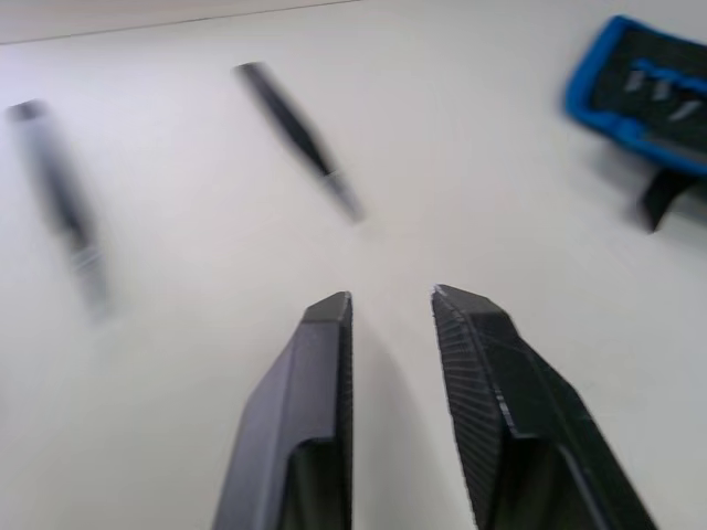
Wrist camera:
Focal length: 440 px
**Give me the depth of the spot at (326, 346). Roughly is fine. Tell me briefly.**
Maybe 7 centimeters.

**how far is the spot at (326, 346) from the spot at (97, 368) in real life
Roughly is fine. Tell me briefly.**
Around 7 centimeters.

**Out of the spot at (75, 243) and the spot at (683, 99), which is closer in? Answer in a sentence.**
The spot at (75, 243) is nearer the lens.

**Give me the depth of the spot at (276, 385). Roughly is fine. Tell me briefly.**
Approximately 7 centimeters.

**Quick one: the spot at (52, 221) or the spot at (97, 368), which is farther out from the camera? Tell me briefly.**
The spot at (52, 221).

